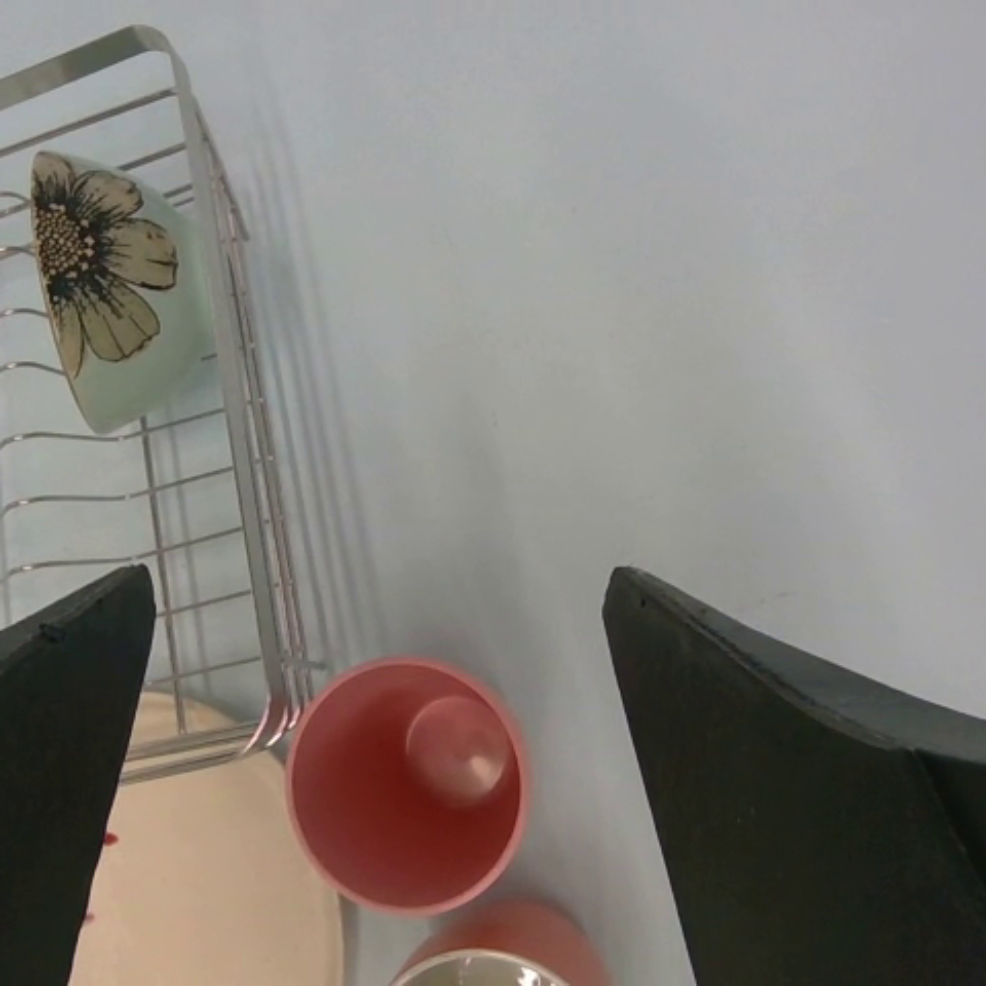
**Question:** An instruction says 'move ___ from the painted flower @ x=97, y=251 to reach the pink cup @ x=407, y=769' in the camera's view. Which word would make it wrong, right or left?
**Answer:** Left

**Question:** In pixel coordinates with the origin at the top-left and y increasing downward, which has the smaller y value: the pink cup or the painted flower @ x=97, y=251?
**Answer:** The painted flower

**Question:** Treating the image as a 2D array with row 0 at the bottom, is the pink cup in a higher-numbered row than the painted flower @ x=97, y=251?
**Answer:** No

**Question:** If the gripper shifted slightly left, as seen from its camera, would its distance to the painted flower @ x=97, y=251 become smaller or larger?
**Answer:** Smaller

